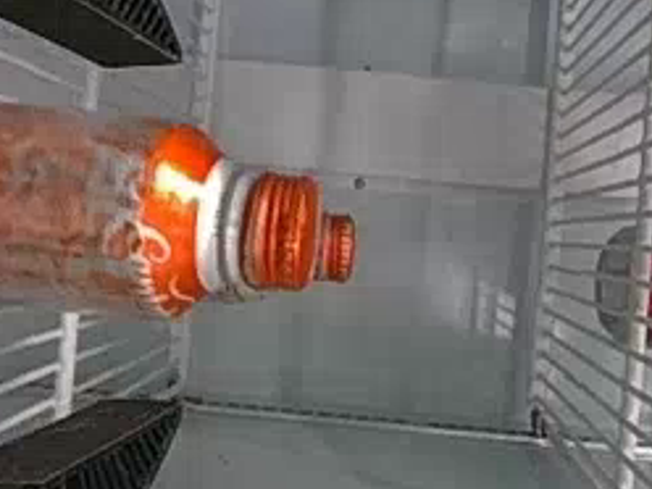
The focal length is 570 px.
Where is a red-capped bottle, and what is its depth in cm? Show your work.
Pixel: (85, 211)
Opposite edges: (122, 312), (139, 118)
Size in pixels = √((139 − 122)² + (312 − 118)²) = 195 px
Physical size ≈ 5.9 cm
Depth = focal length × physical size ÷ size in pixels = 570 × 5.9 ÷ 195 = 17.2 cm
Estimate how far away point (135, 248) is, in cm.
15.9
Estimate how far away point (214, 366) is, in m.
0.466
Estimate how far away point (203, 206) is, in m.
0.170
